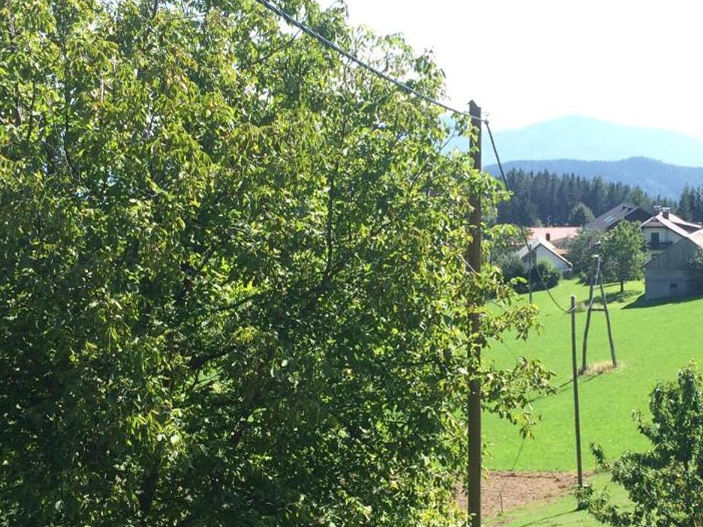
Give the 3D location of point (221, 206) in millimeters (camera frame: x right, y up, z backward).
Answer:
(-1374, 609, -11557)

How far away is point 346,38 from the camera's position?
1642 centimetres

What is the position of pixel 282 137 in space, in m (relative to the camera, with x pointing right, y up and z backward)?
(-0.73, 1.36, -11.58)

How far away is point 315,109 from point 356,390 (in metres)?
4.80

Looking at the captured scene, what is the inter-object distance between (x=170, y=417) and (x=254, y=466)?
1.75 metres

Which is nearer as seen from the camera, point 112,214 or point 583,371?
point 112,214

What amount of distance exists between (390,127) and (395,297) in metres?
3.63

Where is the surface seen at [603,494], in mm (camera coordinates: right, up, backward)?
(5084, -4666, -20785)

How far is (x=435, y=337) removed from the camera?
1212 centimetres

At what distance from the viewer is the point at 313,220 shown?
455 inches

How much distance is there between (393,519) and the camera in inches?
481

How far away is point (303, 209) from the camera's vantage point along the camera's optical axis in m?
12.0

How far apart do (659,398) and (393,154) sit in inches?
388

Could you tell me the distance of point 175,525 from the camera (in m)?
11.6

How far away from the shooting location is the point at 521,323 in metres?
14.4

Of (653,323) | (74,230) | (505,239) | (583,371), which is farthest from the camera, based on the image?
(653,323)

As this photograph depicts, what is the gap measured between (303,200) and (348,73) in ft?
13.8

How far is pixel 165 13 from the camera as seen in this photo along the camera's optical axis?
1371 centimetres

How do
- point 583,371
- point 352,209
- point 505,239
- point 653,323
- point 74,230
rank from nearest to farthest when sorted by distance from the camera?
point 74,230, point 352,209, point 505,239, point 583,371, point 653,323

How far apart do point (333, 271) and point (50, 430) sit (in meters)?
3.32

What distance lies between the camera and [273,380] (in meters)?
10.4

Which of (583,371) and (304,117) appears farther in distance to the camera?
(583,371)

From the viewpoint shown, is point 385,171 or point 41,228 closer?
point 41,228
